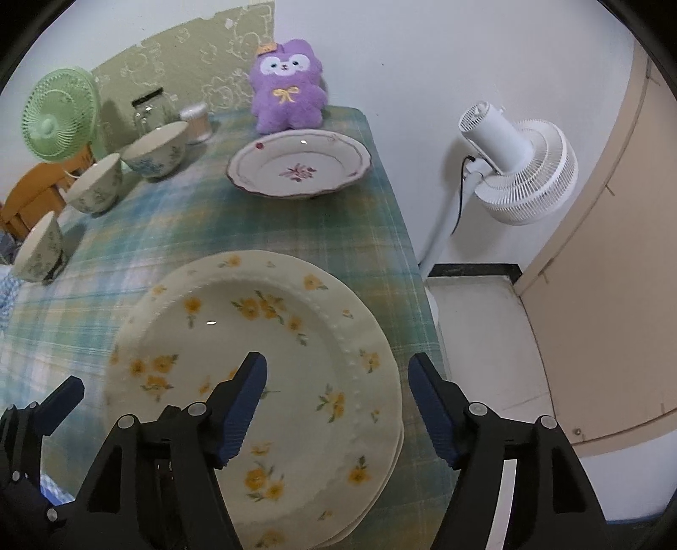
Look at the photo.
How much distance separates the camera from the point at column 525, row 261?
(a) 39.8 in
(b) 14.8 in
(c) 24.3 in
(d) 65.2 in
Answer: (a) 39.8 in
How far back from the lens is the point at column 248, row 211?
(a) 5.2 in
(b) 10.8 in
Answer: (b) 10.8 in
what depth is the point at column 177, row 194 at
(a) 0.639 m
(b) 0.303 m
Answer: (b) 0.303 m
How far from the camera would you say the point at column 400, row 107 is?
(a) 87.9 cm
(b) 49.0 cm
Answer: (b) 49.0 cm
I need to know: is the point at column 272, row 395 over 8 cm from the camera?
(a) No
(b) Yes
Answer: (b) Yes
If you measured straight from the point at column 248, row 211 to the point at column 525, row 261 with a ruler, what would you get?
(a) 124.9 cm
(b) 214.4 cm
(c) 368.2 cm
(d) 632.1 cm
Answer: (a) 124.9 cm
